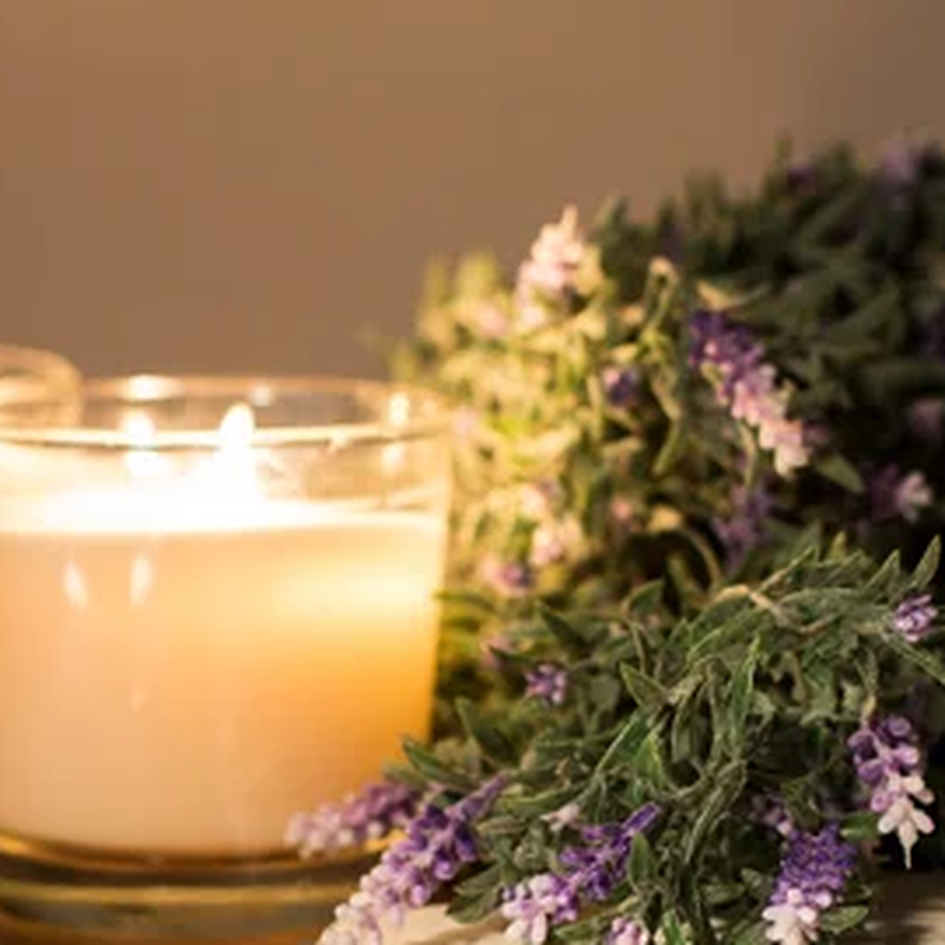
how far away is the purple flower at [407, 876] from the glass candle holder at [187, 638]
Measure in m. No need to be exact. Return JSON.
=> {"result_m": 0.07}
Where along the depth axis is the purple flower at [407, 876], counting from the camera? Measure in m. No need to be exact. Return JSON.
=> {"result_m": 0.70}
